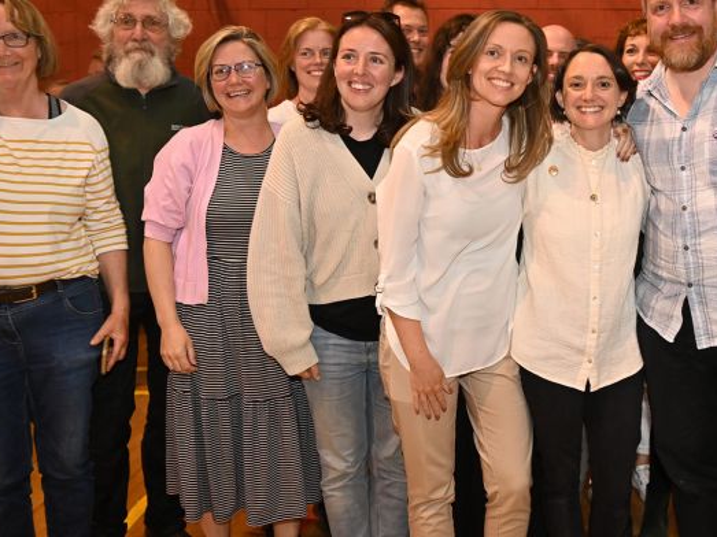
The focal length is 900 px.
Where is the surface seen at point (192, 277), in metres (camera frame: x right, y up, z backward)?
(-0.53, -0.03, -2.89)

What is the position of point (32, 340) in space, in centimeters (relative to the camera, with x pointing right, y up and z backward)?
(-95, -21, -267)

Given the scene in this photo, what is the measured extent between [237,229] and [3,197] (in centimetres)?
68

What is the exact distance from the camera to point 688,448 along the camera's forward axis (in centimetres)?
266

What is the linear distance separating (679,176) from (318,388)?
1239mm

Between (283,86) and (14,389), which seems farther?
(283,86)

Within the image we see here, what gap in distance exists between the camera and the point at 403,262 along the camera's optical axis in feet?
8.17

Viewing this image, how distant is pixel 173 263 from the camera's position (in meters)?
2.97

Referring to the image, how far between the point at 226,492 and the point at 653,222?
1596 mm

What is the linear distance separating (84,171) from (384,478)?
4.34 ft

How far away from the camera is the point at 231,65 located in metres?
2.85

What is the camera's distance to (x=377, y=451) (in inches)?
113

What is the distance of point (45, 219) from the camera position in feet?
8.74

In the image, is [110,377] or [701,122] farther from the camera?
[110,377]

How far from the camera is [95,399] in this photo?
329 cm

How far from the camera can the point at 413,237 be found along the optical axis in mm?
2471

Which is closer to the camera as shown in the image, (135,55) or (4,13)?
(4,13)

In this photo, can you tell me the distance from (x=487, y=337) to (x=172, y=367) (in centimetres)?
104

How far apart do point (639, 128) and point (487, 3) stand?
5.96 metres

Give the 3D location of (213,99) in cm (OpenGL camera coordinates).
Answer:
(-46, 54, -290)

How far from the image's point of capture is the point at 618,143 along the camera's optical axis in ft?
8.46
